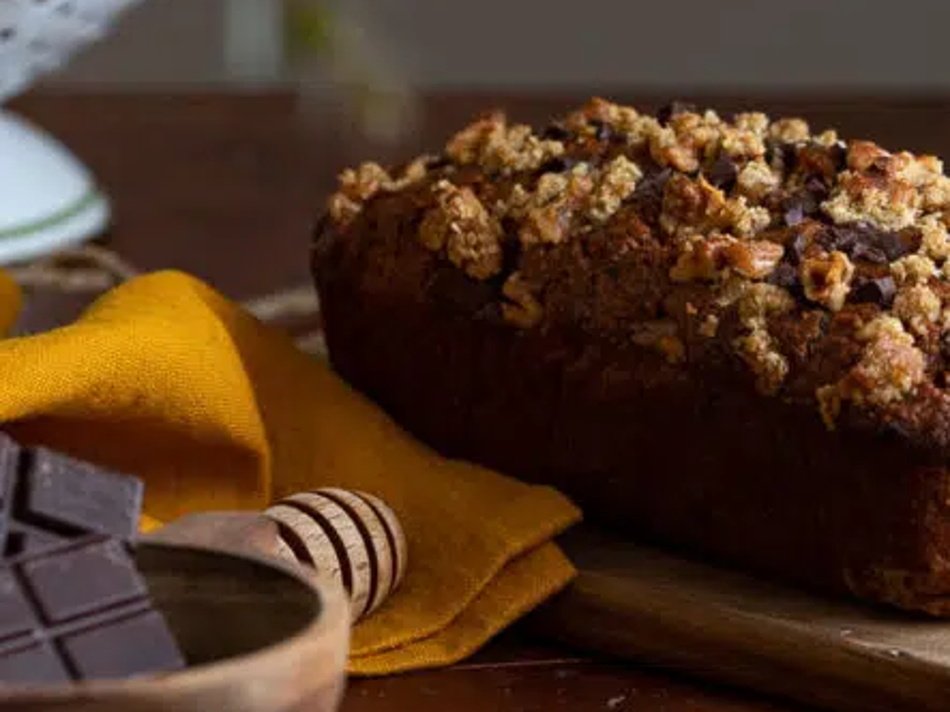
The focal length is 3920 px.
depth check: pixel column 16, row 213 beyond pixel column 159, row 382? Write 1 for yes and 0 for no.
1

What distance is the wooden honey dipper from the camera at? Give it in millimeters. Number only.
780

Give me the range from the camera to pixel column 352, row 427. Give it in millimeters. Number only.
856

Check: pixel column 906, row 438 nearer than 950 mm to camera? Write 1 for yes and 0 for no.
1

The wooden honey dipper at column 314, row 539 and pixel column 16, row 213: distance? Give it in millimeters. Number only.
303

